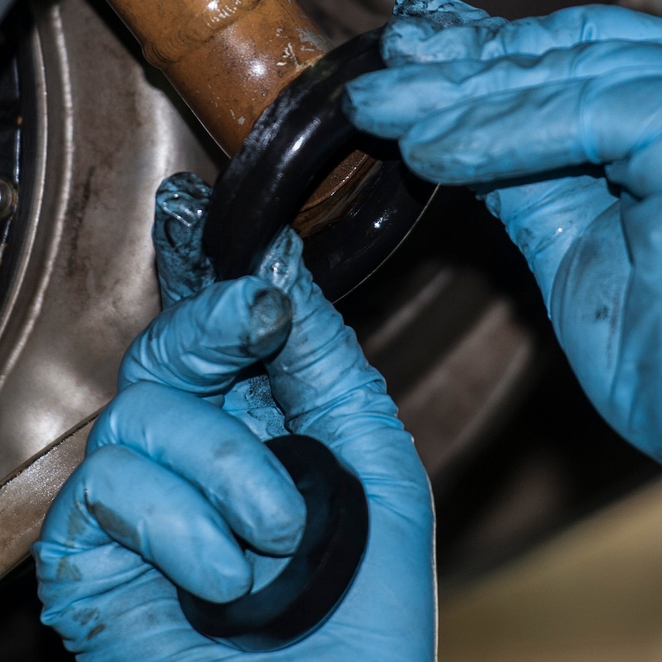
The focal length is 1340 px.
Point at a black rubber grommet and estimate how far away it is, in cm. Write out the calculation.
Location: (302, 168)
Opposite edges: (245, 273), (379, 28)
Span in pixels = √((379 - 245)² + (273 - 28)²) = 279 px
True span ≈ 8.1 cm
Depth = focal length · true span / span in pixels = 1340 · 8.1 / 279 = 38.9 cm
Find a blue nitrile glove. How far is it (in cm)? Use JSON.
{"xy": [650, 219], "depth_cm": 39.3}
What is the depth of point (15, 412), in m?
0.515
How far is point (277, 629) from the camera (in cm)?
37.6
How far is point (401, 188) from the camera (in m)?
0.421
